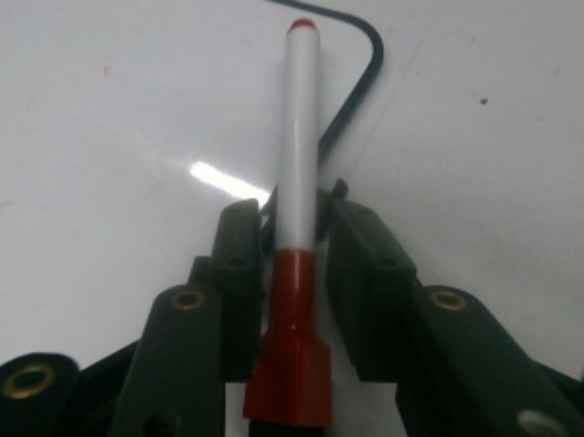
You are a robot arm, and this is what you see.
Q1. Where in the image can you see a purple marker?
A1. Not in this picture

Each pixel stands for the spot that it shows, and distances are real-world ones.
Q2. The spot at column 116, row 153 to the spot at column 473, row 60, how far?
A2. 12.2 cm

Q3. What depth would a depth sensor at the camera report for the marker?
A3. 10.1 cm

